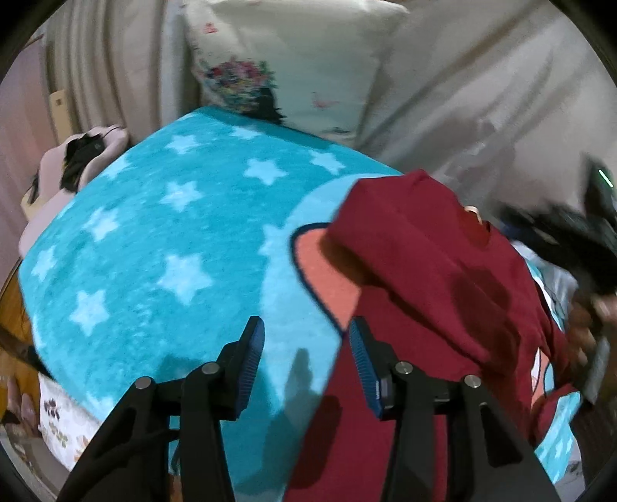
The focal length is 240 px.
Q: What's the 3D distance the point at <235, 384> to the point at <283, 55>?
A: The segment joining the point at <235, 384> and the point at <283, 55> has a length of 355 millimetres.
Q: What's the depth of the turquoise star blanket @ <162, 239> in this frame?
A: In camera coordinates, the turquoise star blanket @ <162, 239> has a depth of 219 millimetres.
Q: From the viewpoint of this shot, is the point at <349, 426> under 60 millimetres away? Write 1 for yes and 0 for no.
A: 0
